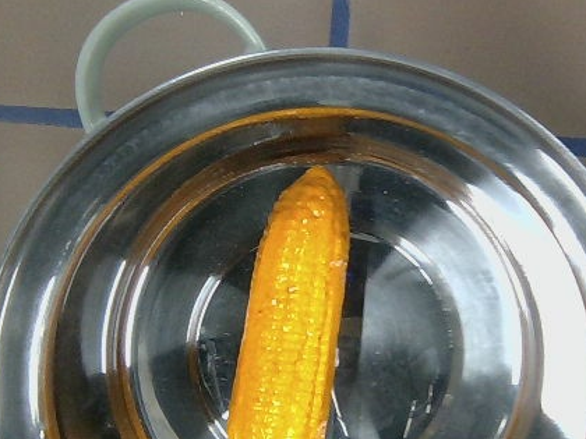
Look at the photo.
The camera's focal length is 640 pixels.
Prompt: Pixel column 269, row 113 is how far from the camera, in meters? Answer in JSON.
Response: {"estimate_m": 0.238}

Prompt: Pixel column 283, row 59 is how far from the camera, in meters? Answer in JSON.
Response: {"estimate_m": 0.224}

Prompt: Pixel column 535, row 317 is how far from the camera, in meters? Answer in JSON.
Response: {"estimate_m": 0.278}

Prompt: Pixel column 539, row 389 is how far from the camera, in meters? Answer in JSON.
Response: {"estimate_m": 0.272}

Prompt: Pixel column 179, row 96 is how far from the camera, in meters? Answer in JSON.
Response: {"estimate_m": 0.234}

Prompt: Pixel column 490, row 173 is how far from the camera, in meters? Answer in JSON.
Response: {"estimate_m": 0.240}

